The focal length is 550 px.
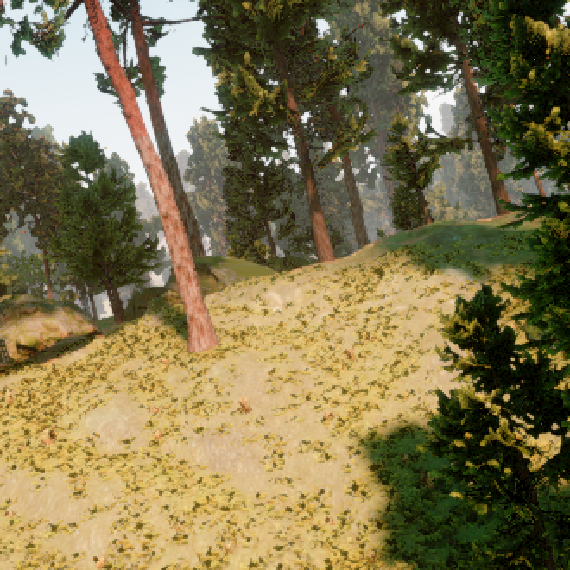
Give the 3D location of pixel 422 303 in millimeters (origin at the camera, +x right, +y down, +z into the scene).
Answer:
(7411, 971, 30817)

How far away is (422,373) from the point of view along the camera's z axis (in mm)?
25958

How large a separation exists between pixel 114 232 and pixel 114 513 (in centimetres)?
2863

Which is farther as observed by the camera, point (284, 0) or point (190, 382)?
point (284, 0)

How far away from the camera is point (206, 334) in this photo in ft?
97.9

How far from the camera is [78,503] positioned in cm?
2003

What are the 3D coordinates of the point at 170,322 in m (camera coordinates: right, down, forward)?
(-7.55, 2.40, 35.54)

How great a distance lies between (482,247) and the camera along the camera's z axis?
3586 cm

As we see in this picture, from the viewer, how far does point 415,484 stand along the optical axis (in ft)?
68.0

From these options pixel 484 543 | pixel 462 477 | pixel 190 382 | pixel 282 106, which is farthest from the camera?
pixel 282 106

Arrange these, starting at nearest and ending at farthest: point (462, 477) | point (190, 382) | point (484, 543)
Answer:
point (462, 477)
point (484, 543)
point (190, 382)

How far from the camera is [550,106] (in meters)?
13.0

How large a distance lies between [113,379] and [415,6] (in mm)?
37996

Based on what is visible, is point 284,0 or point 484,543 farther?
point 284,0

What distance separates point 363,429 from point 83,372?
16455mm

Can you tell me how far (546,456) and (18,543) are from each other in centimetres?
1856

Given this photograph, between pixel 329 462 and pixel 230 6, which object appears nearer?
pixel 329 462

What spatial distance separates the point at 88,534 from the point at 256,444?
24.3 feet

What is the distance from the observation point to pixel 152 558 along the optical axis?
18.5 m

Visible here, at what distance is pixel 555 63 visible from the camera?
1126 centimetres

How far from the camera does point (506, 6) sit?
37.9 ft

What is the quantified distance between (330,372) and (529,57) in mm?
18678

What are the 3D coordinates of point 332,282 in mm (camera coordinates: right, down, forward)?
(2993, -191, 36450)
